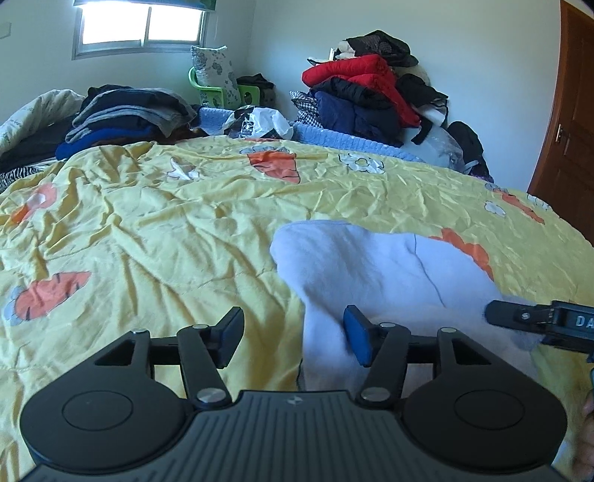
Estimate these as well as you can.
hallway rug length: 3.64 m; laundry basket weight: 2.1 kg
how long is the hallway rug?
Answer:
the hallway rug is 3.64 m long.
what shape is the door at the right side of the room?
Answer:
it looks like a tall rectangle, though part of it is cut off by the edge of the photo.
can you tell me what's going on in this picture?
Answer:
a black gripper is held over a bed with a yellow patterned cover and a pale garment on it, with piles of clothes in the background.
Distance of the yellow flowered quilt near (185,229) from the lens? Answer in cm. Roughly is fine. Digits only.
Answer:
26
